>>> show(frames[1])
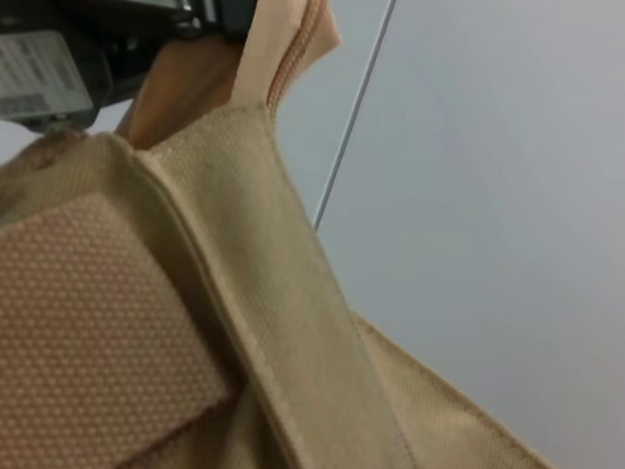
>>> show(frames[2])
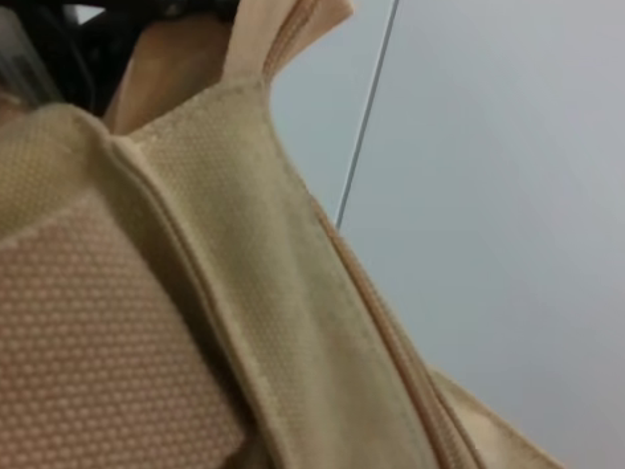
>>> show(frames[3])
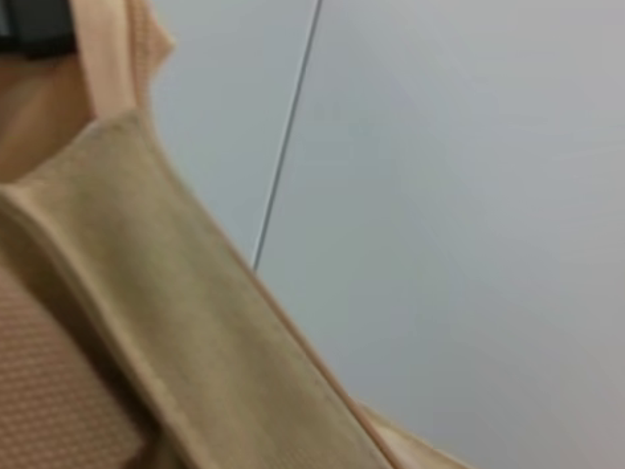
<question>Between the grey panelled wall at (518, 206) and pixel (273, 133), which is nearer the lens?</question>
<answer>grey panelled wall at (518, 206)</answer>
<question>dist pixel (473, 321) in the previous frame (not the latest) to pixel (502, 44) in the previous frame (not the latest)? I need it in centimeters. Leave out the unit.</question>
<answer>15.7</answer>
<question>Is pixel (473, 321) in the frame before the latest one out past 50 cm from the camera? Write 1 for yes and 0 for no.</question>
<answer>0</answer>
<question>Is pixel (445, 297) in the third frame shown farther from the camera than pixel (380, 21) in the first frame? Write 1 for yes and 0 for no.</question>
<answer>0</answer>
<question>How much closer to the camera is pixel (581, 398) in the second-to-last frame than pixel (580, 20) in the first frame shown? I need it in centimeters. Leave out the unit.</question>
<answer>6.3</answer>
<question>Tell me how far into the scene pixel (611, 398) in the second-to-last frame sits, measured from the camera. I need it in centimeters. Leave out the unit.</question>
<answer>38.3</answer>
